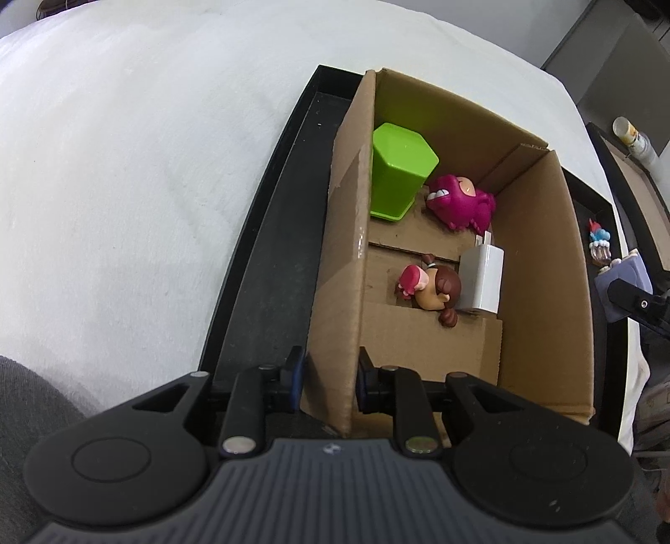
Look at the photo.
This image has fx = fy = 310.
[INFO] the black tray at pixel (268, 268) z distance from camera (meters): 0.21
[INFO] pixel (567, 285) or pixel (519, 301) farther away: pixel (519, 301)
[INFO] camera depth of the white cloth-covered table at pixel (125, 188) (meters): 0.21
